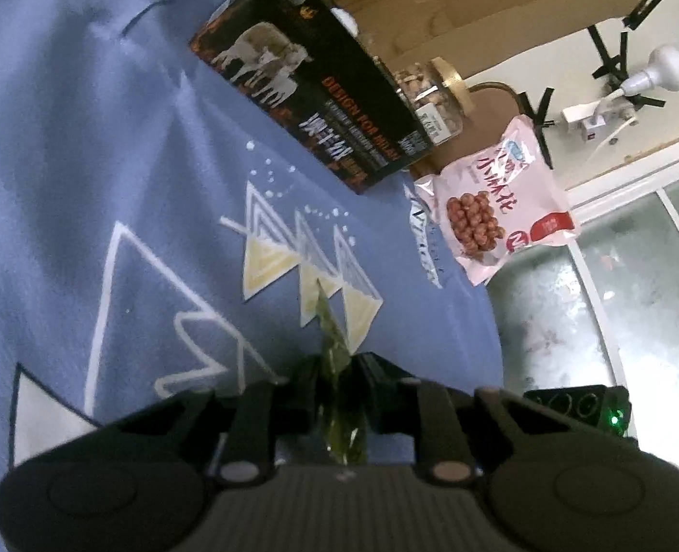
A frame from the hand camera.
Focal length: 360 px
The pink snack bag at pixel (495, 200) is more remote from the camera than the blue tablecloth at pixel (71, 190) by 43cm.
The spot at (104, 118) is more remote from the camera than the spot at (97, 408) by 3cm.
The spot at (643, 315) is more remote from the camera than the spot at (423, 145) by 24cm.
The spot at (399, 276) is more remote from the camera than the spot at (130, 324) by 22cm.
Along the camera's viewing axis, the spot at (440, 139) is 42cm out.
